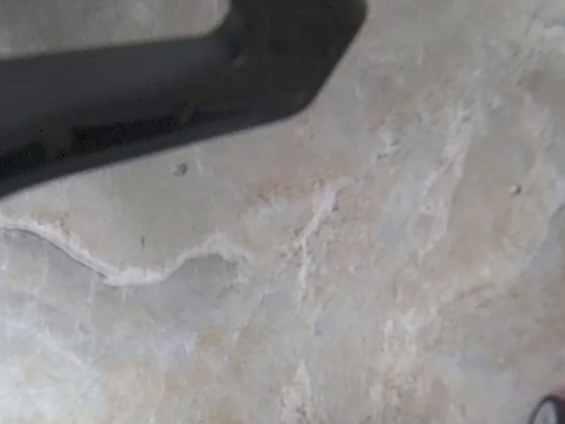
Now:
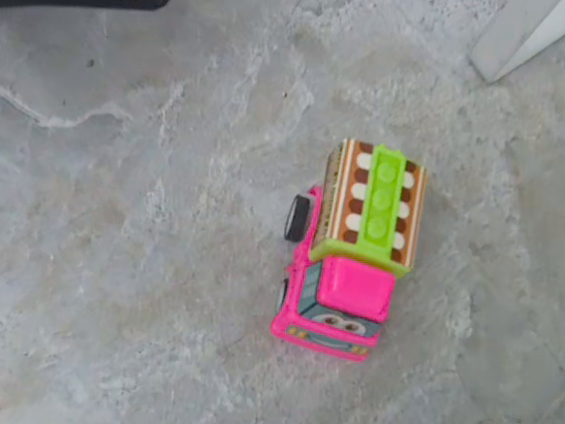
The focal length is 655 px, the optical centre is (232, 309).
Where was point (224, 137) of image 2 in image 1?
[409, 278]
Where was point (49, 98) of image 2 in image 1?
[122, 236]
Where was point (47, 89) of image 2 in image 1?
[117, 221]
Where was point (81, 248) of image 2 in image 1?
out of view
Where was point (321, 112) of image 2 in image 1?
out of view
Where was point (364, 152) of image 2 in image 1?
out of view
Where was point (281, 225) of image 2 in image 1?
out of view
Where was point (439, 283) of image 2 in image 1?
out of view
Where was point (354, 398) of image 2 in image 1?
out of view
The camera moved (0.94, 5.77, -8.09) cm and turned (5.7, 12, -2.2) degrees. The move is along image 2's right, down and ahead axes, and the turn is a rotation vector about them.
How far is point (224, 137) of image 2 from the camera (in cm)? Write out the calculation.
Same point in image 1: (409, 278)
Lens distortion: small, but non-square pixels can throw off triangulation
Depth: about 20.3 cm
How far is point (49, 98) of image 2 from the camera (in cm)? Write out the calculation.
Same point in image 1: (122, 236)
Lens distortion: small, but non-square pixels can throw off triangulation
Depth: about 19.9 cm
